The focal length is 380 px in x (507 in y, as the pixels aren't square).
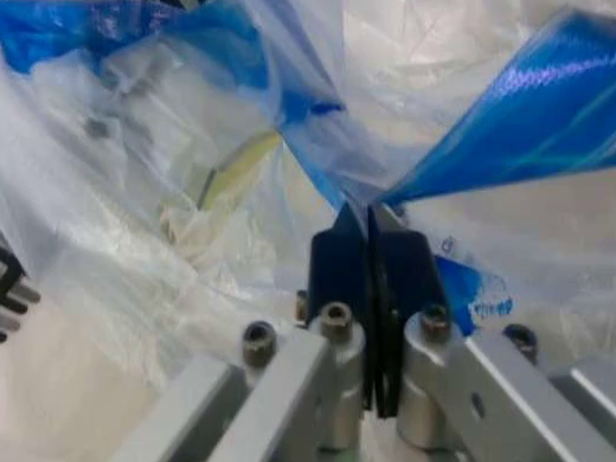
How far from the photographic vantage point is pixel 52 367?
0.786 ft

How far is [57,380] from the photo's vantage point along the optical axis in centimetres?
24.4

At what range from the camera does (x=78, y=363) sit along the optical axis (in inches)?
9.78

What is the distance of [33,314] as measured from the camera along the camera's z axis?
228mm

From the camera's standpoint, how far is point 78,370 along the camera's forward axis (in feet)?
0.819
